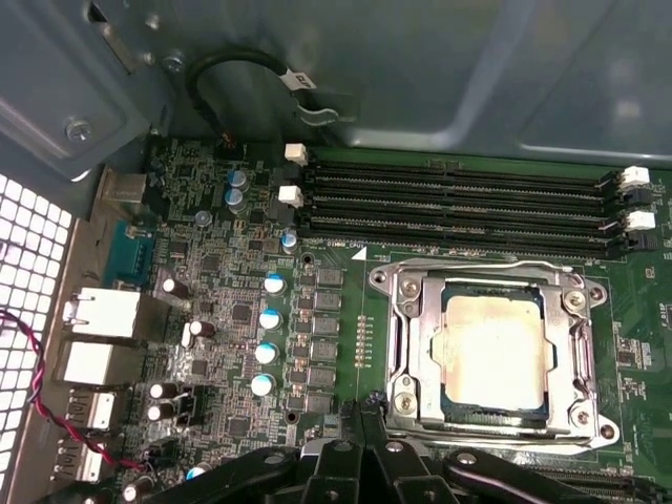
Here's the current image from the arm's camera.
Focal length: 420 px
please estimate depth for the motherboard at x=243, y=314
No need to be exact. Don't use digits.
one hundred eighty-one millimetres
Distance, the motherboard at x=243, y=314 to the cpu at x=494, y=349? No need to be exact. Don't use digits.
one hundred six millimetres
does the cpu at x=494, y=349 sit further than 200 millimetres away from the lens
no
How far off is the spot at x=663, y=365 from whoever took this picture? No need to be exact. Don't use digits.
one hundred seventy-three millimetres
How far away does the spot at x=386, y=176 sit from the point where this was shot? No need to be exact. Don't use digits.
one hundred ninety-three millimetres
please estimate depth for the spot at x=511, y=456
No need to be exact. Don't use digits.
one hundred sixty-three millimetres
